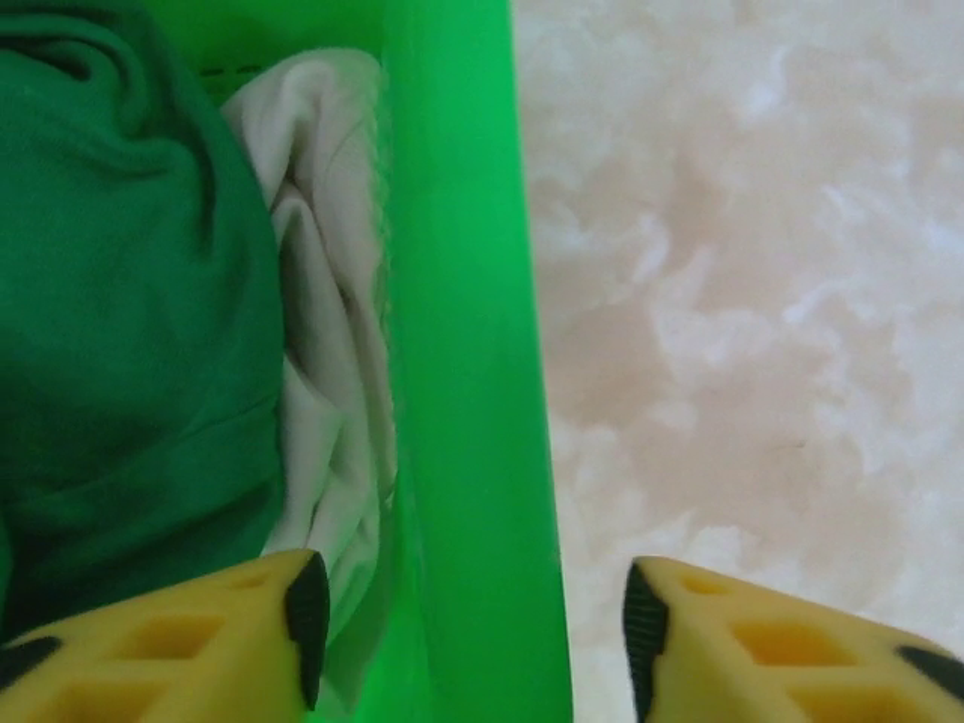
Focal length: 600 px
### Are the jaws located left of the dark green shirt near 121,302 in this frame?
no

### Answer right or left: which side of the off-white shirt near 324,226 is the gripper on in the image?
right

